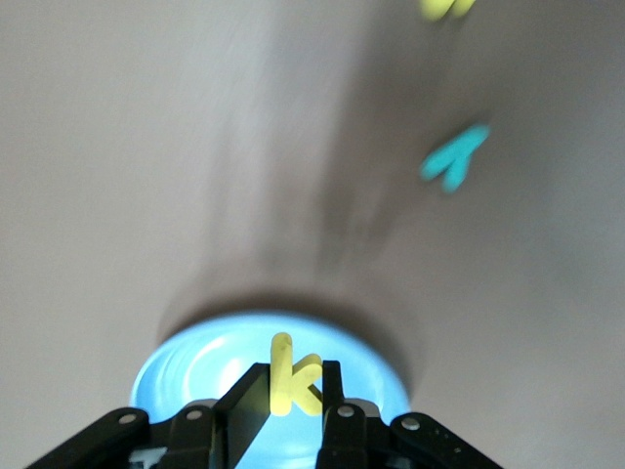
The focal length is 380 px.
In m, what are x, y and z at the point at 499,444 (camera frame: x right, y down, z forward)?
(0.150, 0.167, 0.305)

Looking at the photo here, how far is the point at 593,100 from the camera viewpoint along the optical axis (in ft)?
0.64

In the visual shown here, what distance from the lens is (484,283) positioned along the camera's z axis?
24.2cm

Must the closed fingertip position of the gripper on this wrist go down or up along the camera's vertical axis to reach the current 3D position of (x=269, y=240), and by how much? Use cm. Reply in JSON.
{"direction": "up", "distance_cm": 6.1}

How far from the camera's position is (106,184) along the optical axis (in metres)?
0.22

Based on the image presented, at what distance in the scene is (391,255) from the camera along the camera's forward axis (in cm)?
23.5

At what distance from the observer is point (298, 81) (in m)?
0.20

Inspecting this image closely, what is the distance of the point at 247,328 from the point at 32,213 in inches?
5.95

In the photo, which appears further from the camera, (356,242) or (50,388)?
(50,388)

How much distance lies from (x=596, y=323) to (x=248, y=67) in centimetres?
27.2

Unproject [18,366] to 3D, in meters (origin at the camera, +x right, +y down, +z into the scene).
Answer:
(-0.227, 0.098, 0.287)

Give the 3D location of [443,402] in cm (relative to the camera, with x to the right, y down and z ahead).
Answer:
(9.8, 12.5, 28.7)

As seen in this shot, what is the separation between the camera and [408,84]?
194 mm

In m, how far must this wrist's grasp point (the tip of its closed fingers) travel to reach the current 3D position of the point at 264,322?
0.07

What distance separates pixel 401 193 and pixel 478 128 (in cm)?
5.2

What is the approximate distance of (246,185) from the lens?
0.22 metres

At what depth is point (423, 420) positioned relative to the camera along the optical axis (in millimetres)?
109

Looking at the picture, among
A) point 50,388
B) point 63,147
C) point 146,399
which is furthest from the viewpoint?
point 50,388

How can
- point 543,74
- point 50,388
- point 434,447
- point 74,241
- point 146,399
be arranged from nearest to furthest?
point 434,447, point 543,74, point 74,241, point 146,399, point 50,388

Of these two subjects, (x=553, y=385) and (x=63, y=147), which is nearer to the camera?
(x=63, y=147)

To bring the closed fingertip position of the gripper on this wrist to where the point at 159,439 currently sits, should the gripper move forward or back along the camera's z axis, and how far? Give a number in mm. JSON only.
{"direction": "back", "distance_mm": 59}

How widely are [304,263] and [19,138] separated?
7.00 inches

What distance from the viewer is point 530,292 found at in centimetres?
24.3

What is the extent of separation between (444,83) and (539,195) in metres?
0.09

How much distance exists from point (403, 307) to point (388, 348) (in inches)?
1.40

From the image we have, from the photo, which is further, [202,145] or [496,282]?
[496,282]

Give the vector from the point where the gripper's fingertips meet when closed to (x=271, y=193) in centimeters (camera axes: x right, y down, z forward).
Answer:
(-1.5, -8.8, 5.7)
